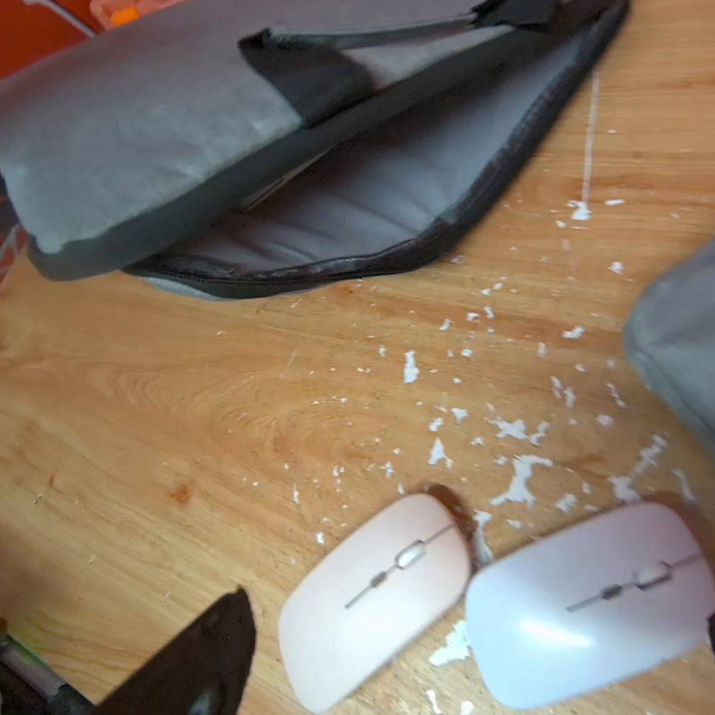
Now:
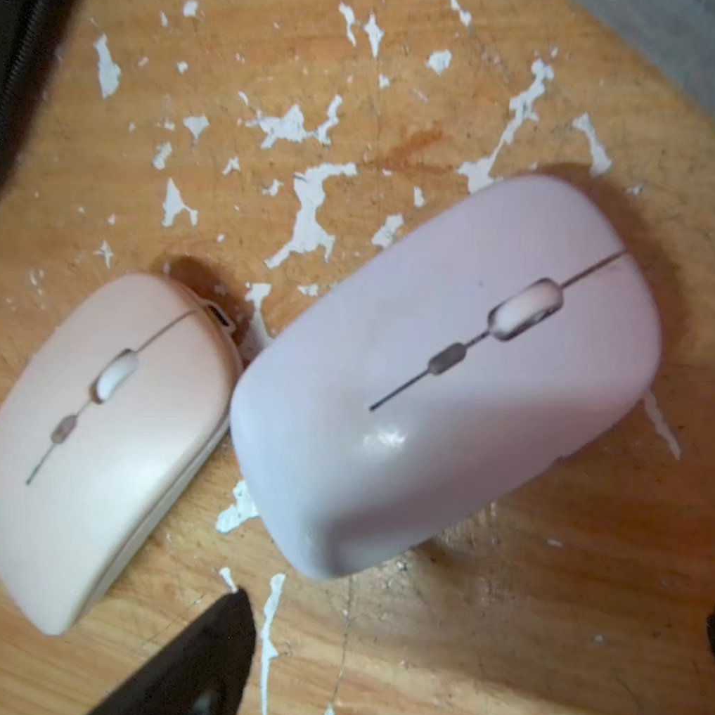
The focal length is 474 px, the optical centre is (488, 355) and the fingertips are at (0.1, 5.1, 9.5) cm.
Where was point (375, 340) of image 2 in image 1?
[574, 573]
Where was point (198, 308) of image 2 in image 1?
[454, 522]
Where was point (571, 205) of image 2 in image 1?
[676, 523]
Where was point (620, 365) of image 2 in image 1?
[698, 615]
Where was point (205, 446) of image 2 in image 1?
[446, 608]
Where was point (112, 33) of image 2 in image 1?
[417, 351]
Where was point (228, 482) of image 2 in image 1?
[443, 632]
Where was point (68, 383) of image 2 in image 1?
[380, 551]
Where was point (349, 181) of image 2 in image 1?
[546, 468]
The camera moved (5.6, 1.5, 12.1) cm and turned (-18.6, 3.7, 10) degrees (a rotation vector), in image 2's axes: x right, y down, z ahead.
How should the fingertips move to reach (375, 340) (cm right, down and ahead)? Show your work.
In image 1: (574, 573)
Lens distortion: small
With the camera's turn undone = (574, 573) rotated by (18.6, -3.7, -10) degrees = (557, 391)
Parallax in x = 557 - 375 = 182 px
Pixels from centre = 557 - 488 = 69 px
Depth = (focal length × move right - pixels from centre × move ahead) / parallax = (474 × 5.6 - 69 × 12.1) / 182 = (2654.4 - 834.9) / 182 = 1819.5 / 182 = 10.0 cm
Right of the camera = (x - centre x) × depth / focal length = (375 - 488) × 10.0 / 474 = -2.4 cm
Down from the camera = (y - centre y) × depth / focal length = (340 - 355) × 10.0 / 474 = -0.3 cm
From the fingertips = (right, down, depth) - fingertips = (-2.4, -0.3, 10.0) - (0.1, 5.1, 9.5) = (-2.5, -5.4, 0.5) cm
Would closing now pinch that exact spot? no
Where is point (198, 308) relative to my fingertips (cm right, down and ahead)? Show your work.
In image 1: (454, 522)
Lens distortion: small
With the camera's turn undone = (454, 522) rotated by (18.6, -3.7, -10) degrees = (441, 368)
Parallax in x = 441 - 198 = 243 px
Pixels from centre = 441 - 488 = -47 px
Depth = (focal length × move right - pixels from centre × move ahead) / parallax = (474 × 5.6 - (-47) × 12.1) / 243 = (2654.4 - (-568.7)) / 243 = 3223.1 / 243 = 13.3 cm
Right of the camera = (x - centre x) × depth / focal length = (198 - 488) × 13.3 / 474 = -8.1 cm
Down from the camera = (y - centre y) × depth / focal length = (308 - 355) × 13.3 / 474 = -1.3 cm
From the fingertips = (right, down, depth) - fingertips = (-8.1, -1.3, 13.3) - (0.1, 5.1, 9.5) = (-8.2, -6.4, 3.8) cm
Would closing now pinch that exact spot? no
